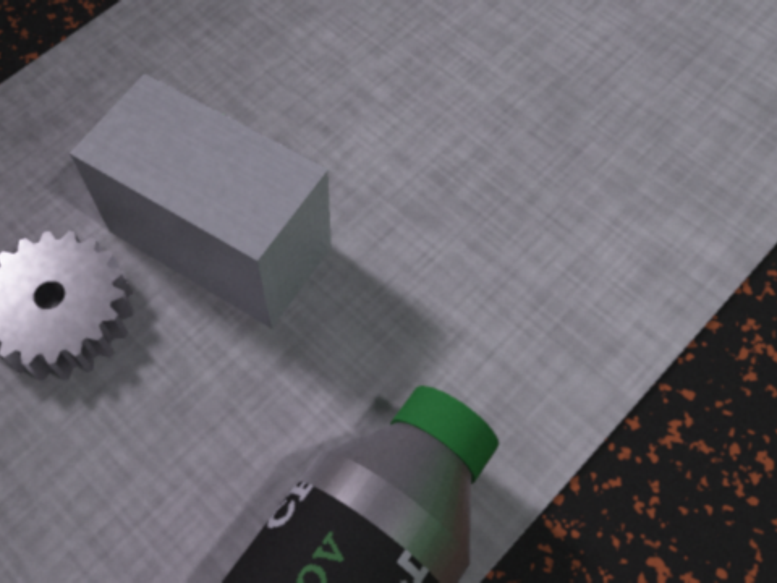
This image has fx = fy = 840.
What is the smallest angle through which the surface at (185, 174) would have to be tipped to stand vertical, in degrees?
90
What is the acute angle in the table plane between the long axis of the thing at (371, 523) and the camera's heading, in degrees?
31
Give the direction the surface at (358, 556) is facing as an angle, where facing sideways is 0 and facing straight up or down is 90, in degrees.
85
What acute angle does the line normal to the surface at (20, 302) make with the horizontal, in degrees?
90
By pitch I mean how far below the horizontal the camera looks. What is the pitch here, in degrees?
63
